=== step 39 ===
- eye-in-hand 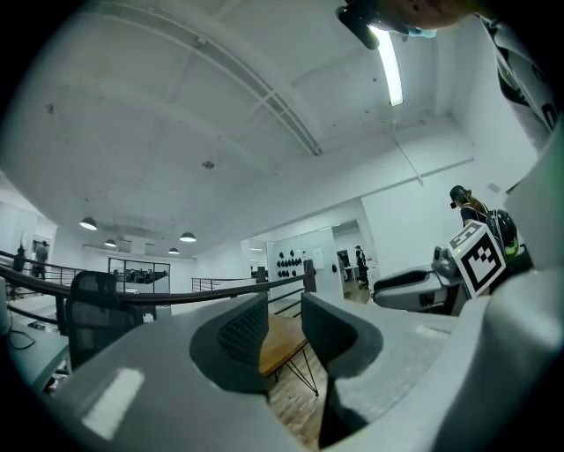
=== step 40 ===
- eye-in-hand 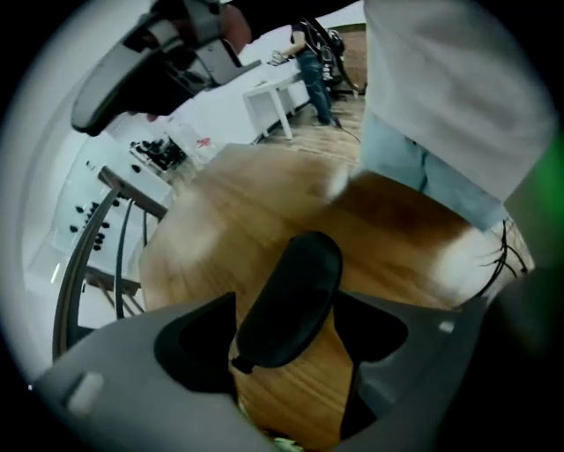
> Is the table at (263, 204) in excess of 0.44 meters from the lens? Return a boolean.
False
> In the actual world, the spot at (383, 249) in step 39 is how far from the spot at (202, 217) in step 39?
5.38 meters.
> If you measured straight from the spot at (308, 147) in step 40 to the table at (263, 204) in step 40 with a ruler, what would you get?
1.54 meters.
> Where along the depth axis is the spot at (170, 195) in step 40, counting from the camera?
2.59 meters.
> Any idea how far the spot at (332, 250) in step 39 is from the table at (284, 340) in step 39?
3.99 meters.
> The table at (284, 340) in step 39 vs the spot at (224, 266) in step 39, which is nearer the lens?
The table at (284, 340) in step 39.
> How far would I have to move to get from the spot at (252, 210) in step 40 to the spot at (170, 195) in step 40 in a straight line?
3.63 meters.
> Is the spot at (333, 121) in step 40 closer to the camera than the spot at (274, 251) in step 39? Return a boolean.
True
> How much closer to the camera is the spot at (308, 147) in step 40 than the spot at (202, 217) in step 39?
3.03 meters.
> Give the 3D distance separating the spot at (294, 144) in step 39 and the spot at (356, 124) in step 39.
1.34 meters.
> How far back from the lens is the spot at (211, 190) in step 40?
0.34 meters.
